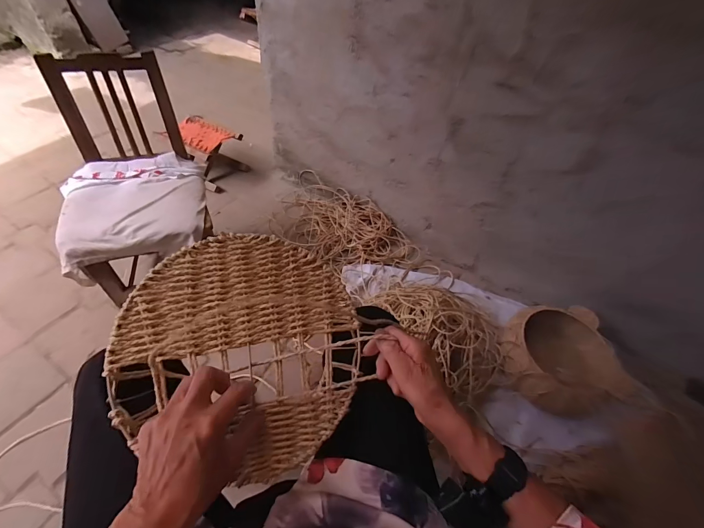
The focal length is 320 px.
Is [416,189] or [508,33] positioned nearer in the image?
[508,33]

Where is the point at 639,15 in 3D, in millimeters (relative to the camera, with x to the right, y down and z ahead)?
(668, -579, 753)

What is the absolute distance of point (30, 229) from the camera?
1.214m

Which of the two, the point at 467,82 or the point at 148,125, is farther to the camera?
the point at 148,125

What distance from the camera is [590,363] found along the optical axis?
3.192 feet

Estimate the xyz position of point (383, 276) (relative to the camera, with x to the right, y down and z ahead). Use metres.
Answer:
(0.119, 0.045, 1.216)

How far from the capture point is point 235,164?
1536 millimetres

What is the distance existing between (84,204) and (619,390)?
149.3cm

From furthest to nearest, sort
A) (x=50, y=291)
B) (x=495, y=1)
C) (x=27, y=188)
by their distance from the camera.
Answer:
(x=27, y=188) > (x=50, y=291) > (x=495, y=1)

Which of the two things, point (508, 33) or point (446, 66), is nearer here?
point (508, 33)

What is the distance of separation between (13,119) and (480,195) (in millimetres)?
2262

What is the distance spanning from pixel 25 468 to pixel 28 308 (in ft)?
1.600

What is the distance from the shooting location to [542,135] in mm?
851

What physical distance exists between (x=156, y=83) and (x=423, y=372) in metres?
1.028

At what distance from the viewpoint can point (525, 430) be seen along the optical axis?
946 mm

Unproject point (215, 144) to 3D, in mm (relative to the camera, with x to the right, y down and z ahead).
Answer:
(-581, -510, 1381)

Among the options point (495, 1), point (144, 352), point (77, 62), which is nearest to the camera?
point (144, 352)

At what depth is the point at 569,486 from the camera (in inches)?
29.25

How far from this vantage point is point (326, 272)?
1.465 feet

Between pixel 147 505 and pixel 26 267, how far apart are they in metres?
1.261

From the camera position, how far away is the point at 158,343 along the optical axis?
364mm

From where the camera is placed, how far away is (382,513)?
35.4cm

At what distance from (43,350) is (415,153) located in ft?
4.215
